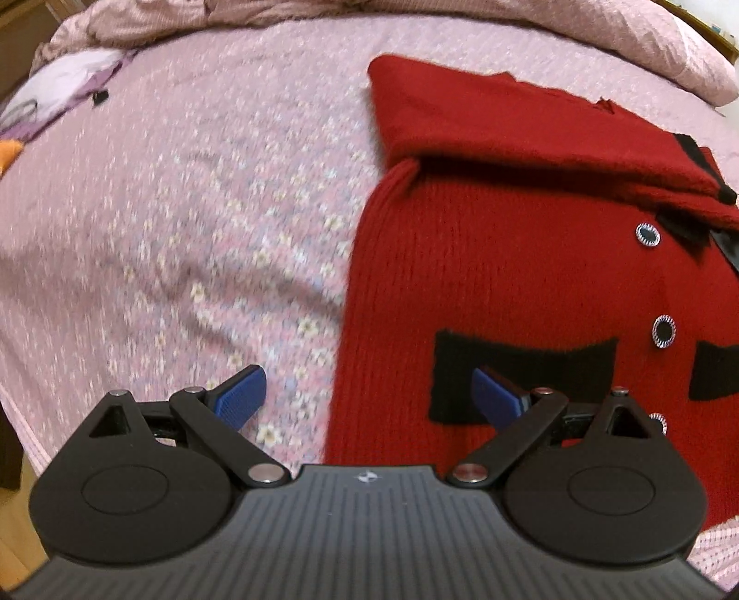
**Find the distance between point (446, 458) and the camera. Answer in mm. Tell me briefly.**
Point (446, 458) appears at a camera distance of 153mm.

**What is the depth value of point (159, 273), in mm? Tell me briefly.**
The range from the camera to point (159, 273) is 197mm.

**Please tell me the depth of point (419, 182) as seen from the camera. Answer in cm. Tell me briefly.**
The z-distance from the camera to point (419, 182) is 21.5cm.

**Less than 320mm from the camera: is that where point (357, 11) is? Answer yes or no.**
no

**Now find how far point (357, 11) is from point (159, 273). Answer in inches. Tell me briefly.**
The 3D distance between point (159, 273) and point (357, 11) comes to 24.7in.

